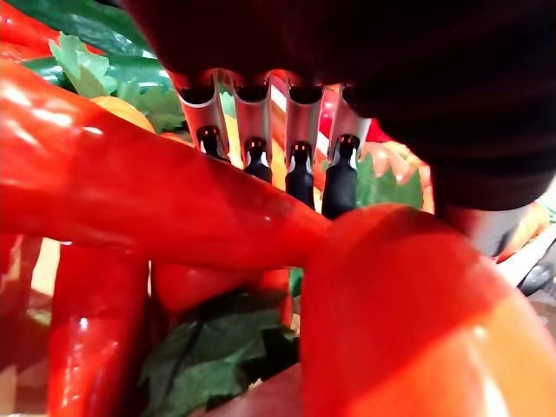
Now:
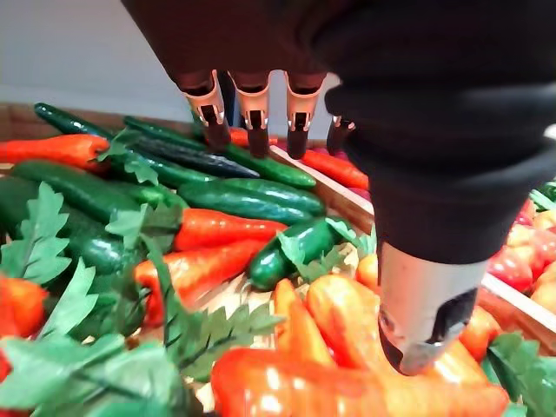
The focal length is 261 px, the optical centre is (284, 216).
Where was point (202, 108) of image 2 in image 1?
moved
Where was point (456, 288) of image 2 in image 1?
moved
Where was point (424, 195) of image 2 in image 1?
on the gripper
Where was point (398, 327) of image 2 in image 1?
moved
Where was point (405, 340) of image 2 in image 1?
moved
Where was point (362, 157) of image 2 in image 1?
on the gripper
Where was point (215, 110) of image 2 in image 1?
moved
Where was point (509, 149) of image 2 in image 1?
on the gripper
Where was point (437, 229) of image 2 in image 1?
on the gripper
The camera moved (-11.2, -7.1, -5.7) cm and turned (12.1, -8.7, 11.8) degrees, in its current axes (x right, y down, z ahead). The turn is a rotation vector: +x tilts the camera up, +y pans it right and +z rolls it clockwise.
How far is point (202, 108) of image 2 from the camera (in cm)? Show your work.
In image 1: it moved, so can't triangulate
Depth by eye ≈ 13.7 cm
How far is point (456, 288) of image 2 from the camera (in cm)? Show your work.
In image 1: it moved, so can't triangulate
Depth by eye ≈ 6.7 cm
